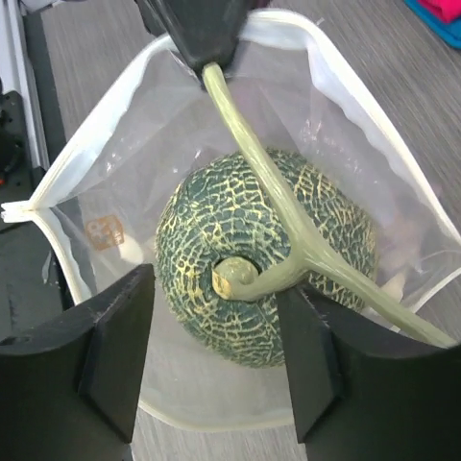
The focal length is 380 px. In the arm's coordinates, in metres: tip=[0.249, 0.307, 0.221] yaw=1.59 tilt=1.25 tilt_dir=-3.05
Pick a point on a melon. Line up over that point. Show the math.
Melon: pixel (268, 240)
Spot straight below the gripper: (214, 275)
Offset right in the image: about 0.022 m
Offset up in the image: about 0.010 m
Image right, in the arm's axes = (cos(yaw), sin(yaw)) = (cos(1.59), sin(1.59)) = (-0.019, 1.000)
Image up, in the arm's axes = (-sin(yaw), cos(yaw)) = (-1.000, -0.019)
Move = offset right * image right + offset up * image up = 0.022 * (-0.019, 1.000) + 0.010 * (-1.000, -0.019) = (-0.010, 0.022) m
New position = tip + move = (0.249, 0.307) + (-0.010, 0.022) = (0.239, 0.329) m
Distance to move = sqrt((-0.010)^2 + 0.022^2) = 0.024 m
Lined up already (within 0.02 m)? 0.024 >= 0.02, so no
